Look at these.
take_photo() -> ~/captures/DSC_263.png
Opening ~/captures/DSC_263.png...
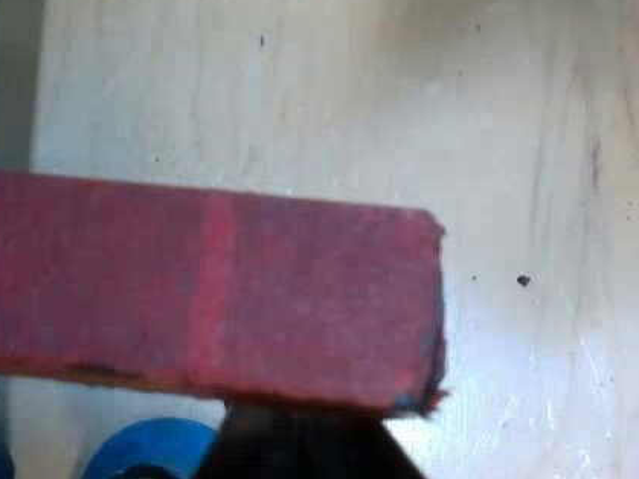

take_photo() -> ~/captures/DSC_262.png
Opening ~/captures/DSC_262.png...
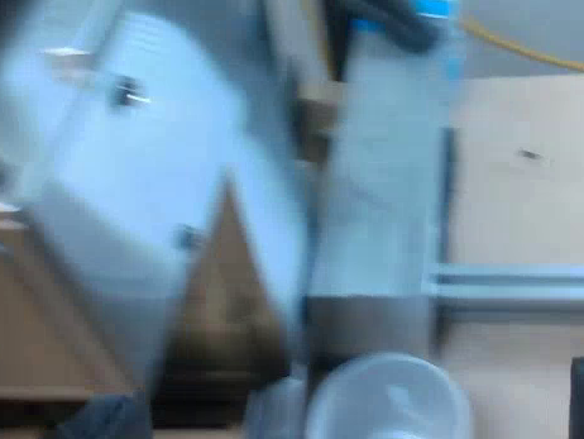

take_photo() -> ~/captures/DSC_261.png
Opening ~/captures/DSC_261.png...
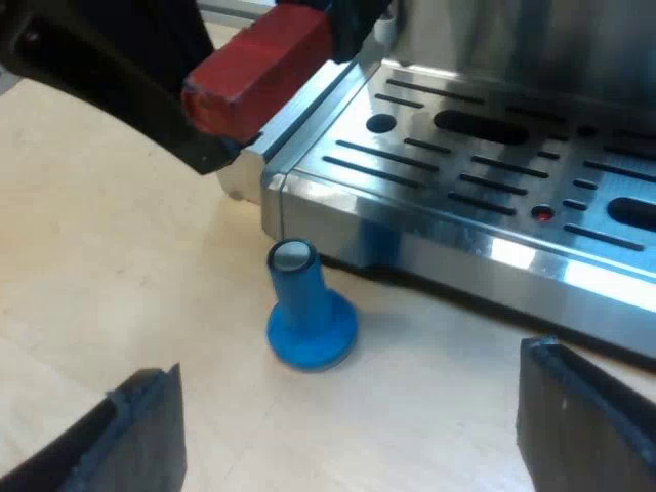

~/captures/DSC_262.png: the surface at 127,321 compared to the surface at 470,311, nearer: The surface at 127,321.
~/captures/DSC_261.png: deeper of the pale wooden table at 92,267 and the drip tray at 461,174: The pale wooden table.
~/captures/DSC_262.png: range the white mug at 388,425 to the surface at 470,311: 4.5 inches.
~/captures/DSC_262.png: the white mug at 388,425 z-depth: 17.1 inches.
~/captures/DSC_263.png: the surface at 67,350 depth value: 3.0 inches.
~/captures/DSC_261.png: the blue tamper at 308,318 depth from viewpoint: 12.4 inches.
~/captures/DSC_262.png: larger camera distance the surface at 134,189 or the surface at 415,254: The surface at 415,254.
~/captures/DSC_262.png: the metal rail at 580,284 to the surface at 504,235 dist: 3.2 inches.
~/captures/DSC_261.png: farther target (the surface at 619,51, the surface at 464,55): The surface at 464,55.
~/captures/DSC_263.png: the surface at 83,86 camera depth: 11.8 inches.
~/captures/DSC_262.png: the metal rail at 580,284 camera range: 19.3 inches.
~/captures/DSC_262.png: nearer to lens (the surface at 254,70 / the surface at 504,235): The surface at 254,70.
